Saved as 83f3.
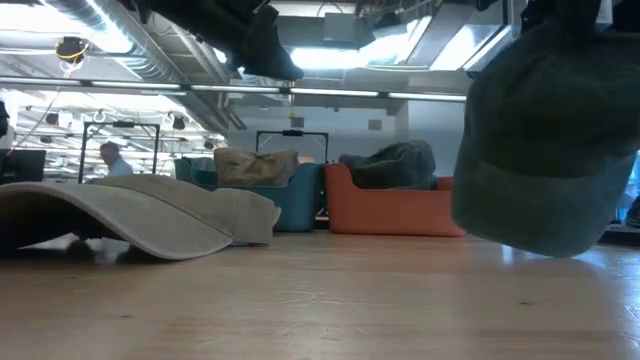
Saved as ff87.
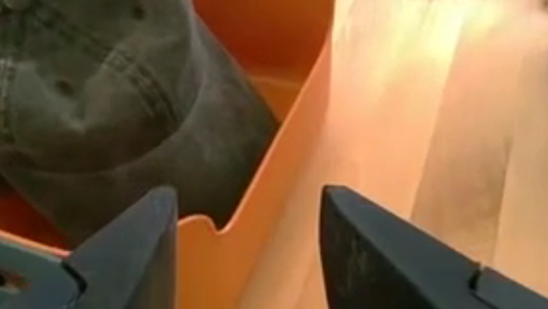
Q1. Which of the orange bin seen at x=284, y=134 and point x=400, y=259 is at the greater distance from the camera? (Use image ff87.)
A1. The orange bin seen at x=284, y=134 lies farther out.

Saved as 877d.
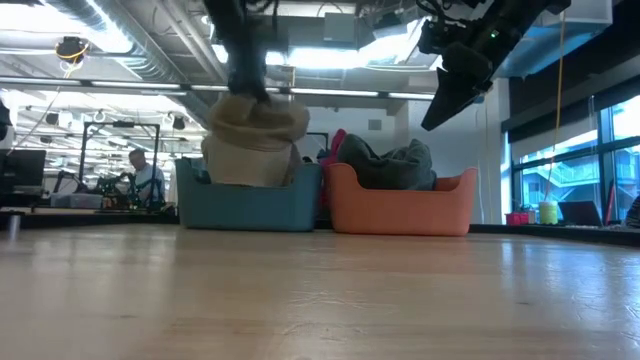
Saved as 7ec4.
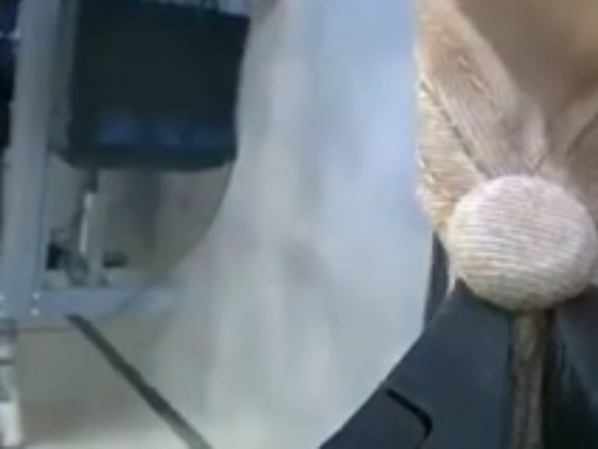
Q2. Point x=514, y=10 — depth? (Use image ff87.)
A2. Roughly 52.6cm.

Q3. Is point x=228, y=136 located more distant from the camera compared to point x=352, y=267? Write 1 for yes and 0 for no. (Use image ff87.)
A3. 1

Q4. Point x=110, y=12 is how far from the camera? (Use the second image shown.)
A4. Around 33.8cm.

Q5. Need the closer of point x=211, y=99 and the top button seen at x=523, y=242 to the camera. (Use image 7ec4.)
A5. The top button seen at x=523, y=242, I think.

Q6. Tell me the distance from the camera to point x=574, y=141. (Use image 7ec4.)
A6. Around 10.5cm.

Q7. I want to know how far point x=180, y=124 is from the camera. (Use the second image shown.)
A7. The depth is 35.1cm.

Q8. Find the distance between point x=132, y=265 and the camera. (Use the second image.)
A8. 7.7cm or so.

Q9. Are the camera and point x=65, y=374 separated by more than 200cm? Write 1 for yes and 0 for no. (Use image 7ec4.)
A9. 1

